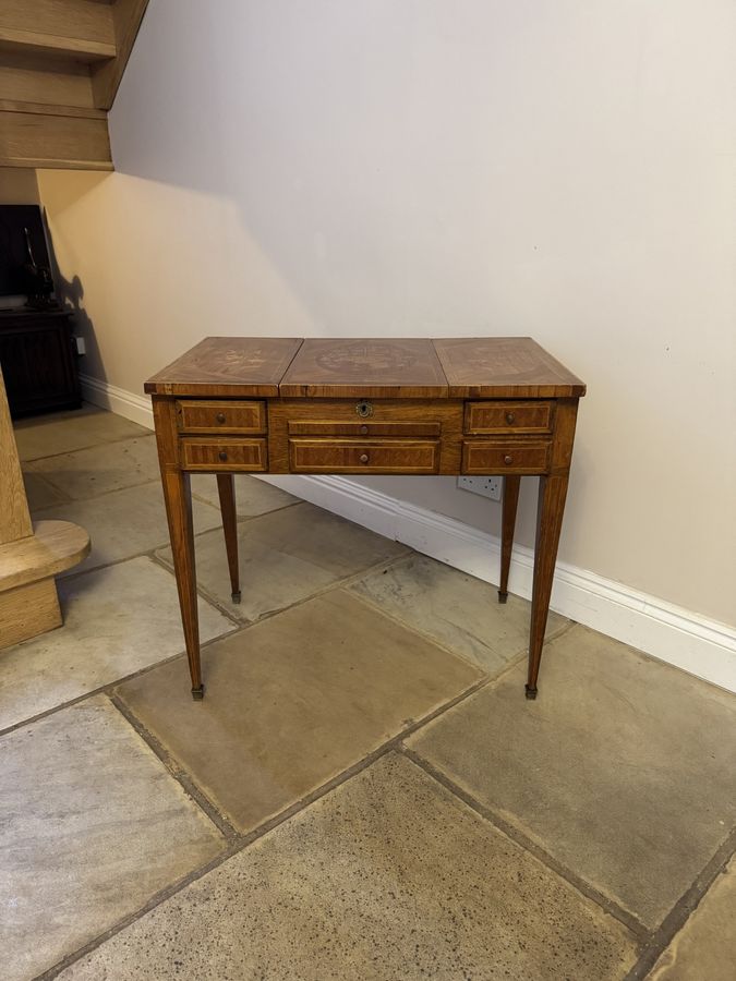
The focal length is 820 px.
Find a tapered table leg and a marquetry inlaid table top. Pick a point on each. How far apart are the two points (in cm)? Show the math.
Tapered table leg: pixel (184, 566), depth ≈ 160.6 cm
Marquetry inlaid table top: pixel (368, 370), depth ≈ 154.6 cm
Gap across the image ≈ 51.8 cm
Depth gap = 160.6 - 154.6 = 6.0 cm
Straight-line distance = √(gap across the image² + depth gap²) = √(51.8² + 6.0²) = 52.1 cm
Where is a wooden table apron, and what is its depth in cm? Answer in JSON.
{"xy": [365, 433], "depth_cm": 148.2}
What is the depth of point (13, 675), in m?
1.780
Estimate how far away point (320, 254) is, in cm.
234.2
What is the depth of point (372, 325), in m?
2.256
